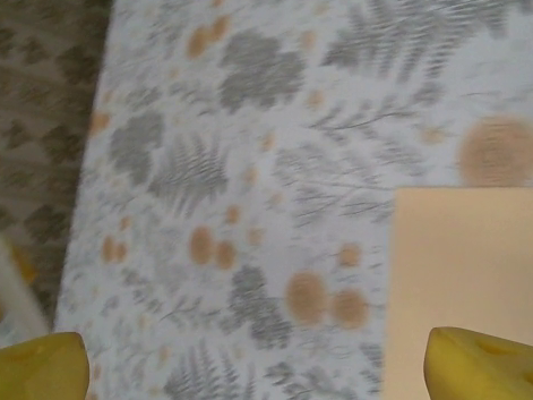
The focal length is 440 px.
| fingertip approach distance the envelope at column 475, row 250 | 14.7 cm |
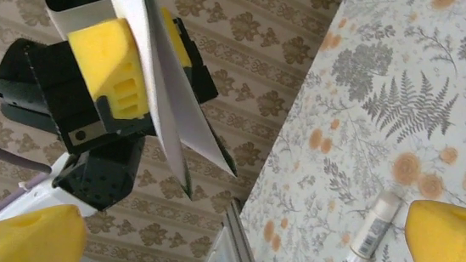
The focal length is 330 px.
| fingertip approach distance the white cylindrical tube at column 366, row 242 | 20.8 cm |
